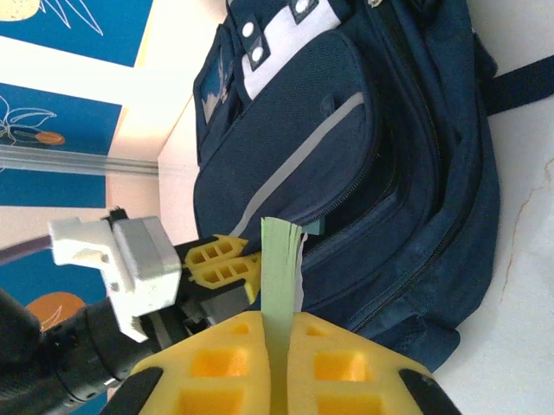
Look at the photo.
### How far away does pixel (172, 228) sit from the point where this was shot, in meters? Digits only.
0.825

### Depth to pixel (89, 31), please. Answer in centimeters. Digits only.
55.3

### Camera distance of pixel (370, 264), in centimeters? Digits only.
22.7

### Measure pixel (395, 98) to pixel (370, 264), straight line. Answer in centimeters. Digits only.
11.1

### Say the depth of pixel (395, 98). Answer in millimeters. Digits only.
221

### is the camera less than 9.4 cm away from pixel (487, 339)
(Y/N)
N

